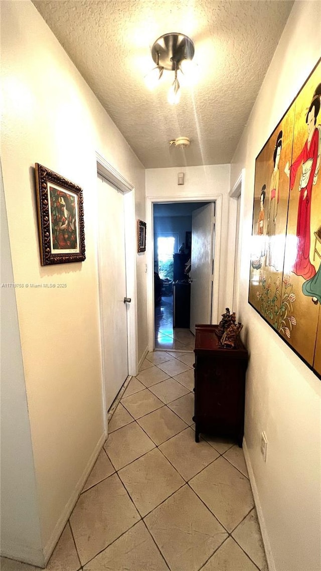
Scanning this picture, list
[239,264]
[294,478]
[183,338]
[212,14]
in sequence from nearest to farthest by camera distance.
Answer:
[294,478] < [212,14] < [239,264] < [183,338]

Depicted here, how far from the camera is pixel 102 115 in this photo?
1507mm

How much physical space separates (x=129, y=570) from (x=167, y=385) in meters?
1.39

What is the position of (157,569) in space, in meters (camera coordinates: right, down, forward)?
(-0.01, 1.24, 0.99)

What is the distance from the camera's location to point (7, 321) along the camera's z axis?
0.83 m

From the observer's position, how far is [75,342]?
1.23m

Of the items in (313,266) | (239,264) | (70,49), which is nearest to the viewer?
(313,266)

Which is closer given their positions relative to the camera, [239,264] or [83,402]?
[83,402]

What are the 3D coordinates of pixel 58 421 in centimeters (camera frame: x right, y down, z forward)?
(-49, 66, 109)

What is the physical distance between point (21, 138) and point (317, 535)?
1.56 meters

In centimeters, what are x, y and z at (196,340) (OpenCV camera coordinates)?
(27, 42, 172)

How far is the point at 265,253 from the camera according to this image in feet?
3.65

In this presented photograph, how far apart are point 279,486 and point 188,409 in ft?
3.69

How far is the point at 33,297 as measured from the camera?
898 mm

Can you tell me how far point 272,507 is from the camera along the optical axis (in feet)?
3.25

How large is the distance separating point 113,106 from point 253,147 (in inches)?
38.2

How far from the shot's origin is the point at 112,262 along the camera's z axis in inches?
75.4

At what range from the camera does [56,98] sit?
40.1 inches

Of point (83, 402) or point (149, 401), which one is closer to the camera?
point (83, 402)

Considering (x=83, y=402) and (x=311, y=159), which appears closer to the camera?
(x=311, y=159)

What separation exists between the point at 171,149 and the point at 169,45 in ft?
3.84

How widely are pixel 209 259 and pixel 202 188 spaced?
33.0 inches

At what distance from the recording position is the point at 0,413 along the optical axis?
0.92 metres
